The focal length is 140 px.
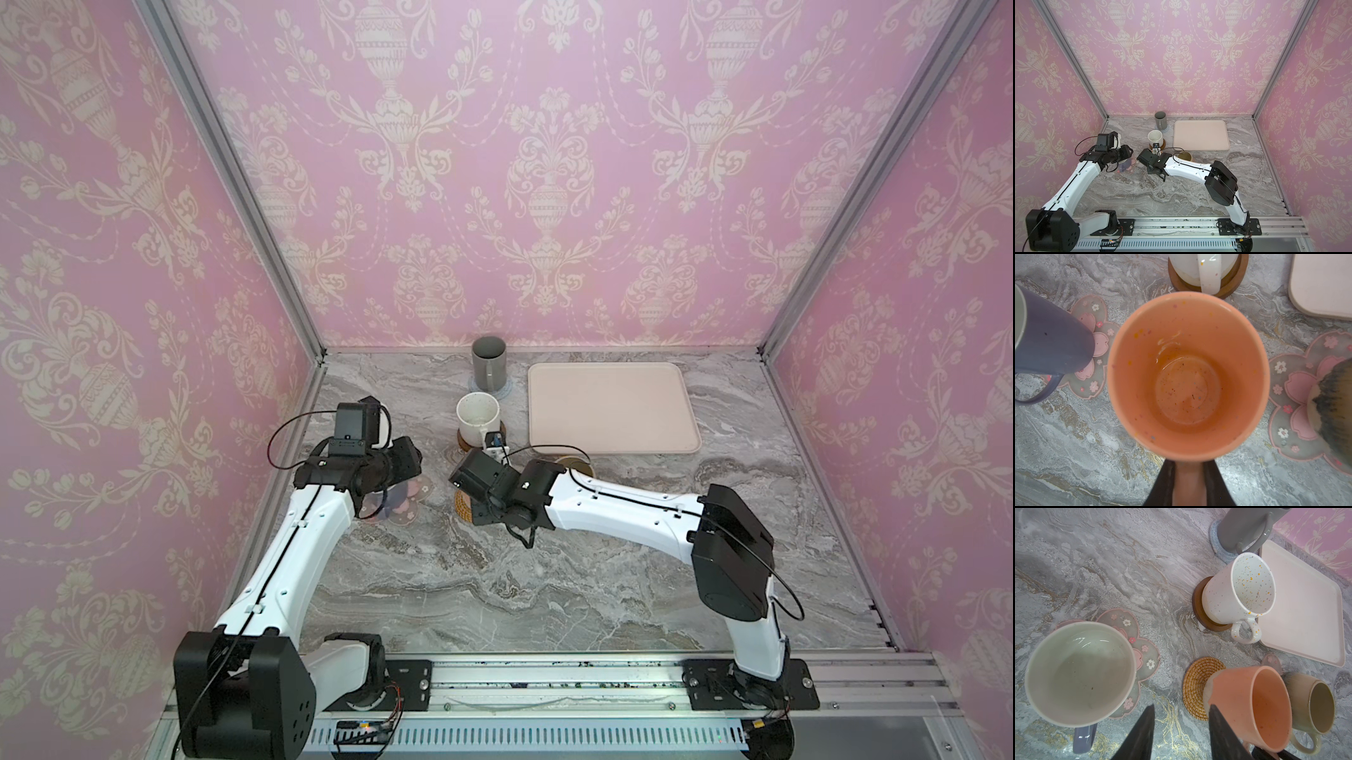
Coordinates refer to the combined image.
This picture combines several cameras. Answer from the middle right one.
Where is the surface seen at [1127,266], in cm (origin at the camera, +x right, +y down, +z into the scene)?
(-8.9, -17.0, 22.7)

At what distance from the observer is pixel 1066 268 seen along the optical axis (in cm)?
25.0

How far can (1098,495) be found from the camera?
0.212 m

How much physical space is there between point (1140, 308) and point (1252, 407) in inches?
3.21

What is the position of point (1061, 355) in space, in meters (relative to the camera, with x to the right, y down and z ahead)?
(-0.149, -0.028, 0.180)

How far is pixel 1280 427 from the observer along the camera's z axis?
0.170 meters

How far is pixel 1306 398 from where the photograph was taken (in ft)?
0.544

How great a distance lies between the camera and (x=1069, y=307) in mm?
244

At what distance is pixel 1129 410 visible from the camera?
8.2 centimetres

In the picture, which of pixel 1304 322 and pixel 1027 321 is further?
pixel 1304 322

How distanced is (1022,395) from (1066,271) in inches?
8.29

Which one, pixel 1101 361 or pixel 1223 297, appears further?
pixel 1101 361

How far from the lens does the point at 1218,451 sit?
68 millimetres

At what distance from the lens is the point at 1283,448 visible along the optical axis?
168 millimetres

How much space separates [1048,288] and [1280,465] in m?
0.437

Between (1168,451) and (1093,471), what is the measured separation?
212 mm

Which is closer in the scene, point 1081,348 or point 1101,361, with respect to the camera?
point 1081,348

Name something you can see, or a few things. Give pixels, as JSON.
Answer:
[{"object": "peach-orange cup", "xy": [1187, 376]}]
